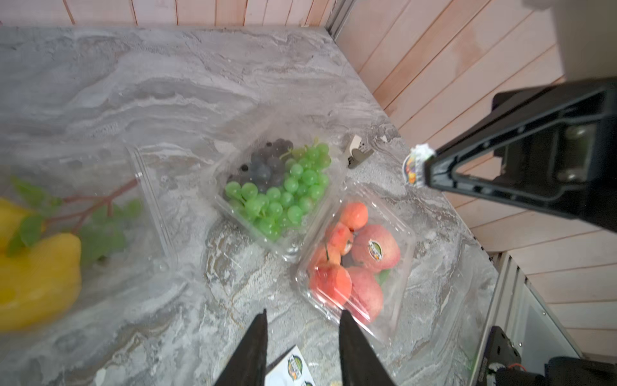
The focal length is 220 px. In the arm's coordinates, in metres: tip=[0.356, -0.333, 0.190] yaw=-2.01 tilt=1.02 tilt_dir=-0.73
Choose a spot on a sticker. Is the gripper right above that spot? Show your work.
Sticker: pixel (376, 252)
Spot straight below the gripper: (236, 321)
Error right in the picture ≈ 0.143 m
Error up in the picture ≈ 0.067 m
Picture right, in the arm's axes = (cos(yaw), sin(yaw)) = (cos(-2.01), sin(-2.01)) = (-0.425, -0.905)
Picture up, in the arm's axes = (-sin(yaw), cos(yaw)) = (0.905, -0.425)
Move = error right × picture right + error up × picture up = 0.143 × (-0.425, -0.905) + 0.067 × (0.905, -0.425) = (0.000, -0.158) m
New position = tip + move = (0.356, -0.333) + (0.000, -0.158) = (0.356, -0.491) m
Length of the move = √(0.000² + (-0.158)²) = 0.158 m
Lined up (within 0.02 m)? 0.158 ≥ 0.02, so no
